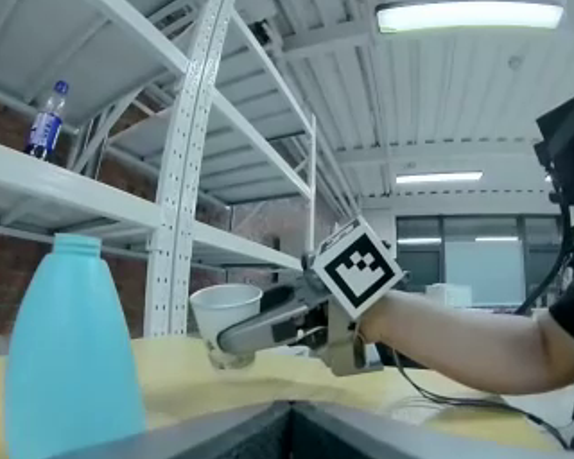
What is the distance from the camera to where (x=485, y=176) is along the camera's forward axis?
3.946 meters

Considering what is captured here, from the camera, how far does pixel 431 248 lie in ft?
15.128

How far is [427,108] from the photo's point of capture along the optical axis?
2689 millimetres

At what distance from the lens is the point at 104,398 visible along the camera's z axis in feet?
0.338

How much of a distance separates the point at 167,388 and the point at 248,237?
1932 millimetres

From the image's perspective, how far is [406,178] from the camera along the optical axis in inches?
143.90

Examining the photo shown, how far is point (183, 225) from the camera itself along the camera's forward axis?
25.06 inches

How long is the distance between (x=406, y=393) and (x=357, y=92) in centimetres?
289.4

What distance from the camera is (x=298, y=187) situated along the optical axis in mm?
1390

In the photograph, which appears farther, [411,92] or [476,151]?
[476,151]

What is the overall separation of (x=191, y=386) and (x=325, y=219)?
426.5 centimetres

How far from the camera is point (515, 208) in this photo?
13.762ft

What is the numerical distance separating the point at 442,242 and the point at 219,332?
5.179m

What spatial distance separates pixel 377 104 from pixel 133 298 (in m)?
2.857

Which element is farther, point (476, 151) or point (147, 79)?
point (476, 151)

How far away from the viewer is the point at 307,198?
1520mm

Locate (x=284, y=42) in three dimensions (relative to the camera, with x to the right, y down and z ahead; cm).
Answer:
(-2.7, -151.5, 200.9)

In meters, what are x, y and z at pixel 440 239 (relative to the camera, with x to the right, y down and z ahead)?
(2.808, 0.125, 4.574)

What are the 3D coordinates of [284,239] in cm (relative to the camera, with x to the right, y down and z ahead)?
(-2.5, 8.9, 249.9)

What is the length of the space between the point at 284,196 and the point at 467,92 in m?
2.314

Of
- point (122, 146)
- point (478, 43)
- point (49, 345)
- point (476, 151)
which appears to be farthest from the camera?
point (476, 151)

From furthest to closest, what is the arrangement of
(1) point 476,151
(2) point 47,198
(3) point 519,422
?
1. (1) point 476,151
2. (2) point 47,198
3. (3) point 519,422
